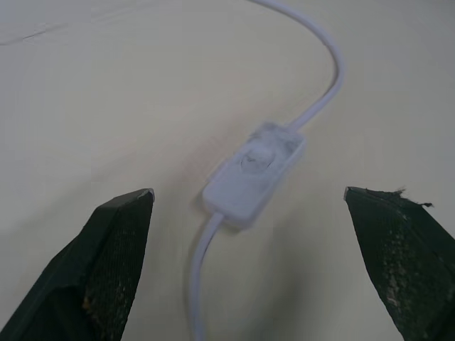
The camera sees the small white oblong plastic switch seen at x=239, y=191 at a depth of 5.1 in.
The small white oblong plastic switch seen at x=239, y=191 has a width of 1.0 in.
